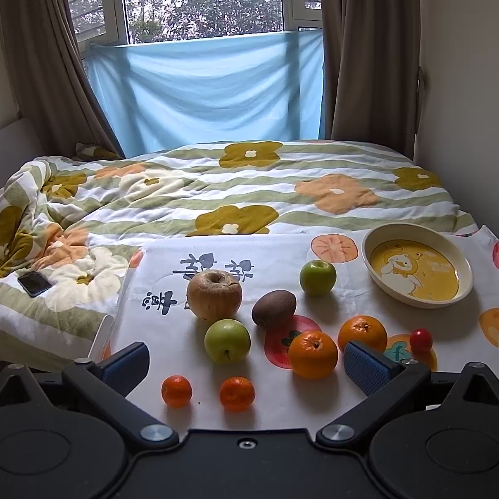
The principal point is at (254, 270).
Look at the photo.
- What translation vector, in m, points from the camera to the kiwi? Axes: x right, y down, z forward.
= (0.038, 0.040, 0.396)
